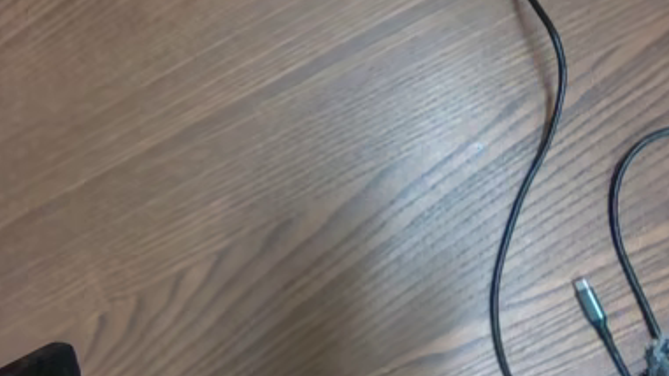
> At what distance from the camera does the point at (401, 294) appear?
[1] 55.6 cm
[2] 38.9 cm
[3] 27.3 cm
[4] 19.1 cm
2
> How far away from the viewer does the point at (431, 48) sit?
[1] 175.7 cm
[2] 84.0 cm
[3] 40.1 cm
3
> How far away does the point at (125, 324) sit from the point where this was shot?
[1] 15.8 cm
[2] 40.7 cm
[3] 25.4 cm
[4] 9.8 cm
2
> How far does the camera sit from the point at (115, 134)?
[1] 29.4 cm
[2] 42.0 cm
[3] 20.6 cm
2
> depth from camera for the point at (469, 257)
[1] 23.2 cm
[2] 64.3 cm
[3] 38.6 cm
3
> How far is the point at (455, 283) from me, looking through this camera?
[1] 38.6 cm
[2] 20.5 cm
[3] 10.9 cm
1
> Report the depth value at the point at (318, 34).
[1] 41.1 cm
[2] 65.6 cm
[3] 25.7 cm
1
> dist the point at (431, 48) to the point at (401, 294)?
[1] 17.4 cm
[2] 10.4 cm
1
